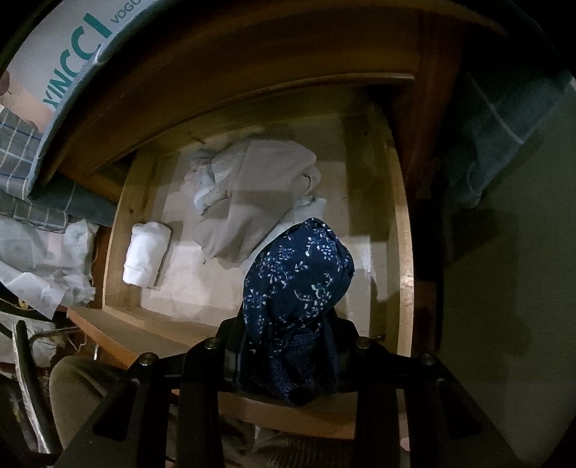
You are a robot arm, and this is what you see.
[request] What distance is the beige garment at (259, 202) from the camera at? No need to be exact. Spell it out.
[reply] Seventeen centimetres
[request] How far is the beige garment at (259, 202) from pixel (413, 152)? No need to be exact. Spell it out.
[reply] Fourteen centimetres
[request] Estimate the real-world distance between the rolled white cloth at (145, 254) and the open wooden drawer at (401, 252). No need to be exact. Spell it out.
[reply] Twenty-nine centimetres
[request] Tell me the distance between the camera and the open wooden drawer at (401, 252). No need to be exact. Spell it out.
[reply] Fourteen centimetres
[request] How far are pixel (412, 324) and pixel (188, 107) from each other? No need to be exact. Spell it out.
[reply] Twenty-two centimetres
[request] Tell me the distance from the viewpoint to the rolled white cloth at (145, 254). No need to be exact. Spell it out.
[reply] Twenty-six centimetres
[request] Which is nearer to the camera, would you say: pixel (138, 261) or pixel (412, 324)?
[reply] Pixel (412, 324)
